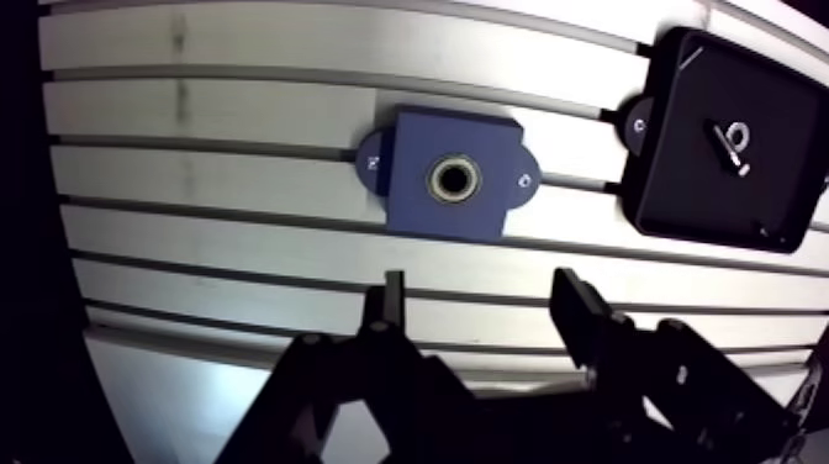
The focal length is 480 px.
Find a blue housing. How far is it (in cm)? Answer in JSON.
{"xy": [420, 212], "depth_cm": 29.1}
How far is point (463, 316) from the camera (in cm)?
35.9
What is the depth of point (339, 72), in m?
0.282
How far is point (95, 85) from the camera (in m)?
0.271
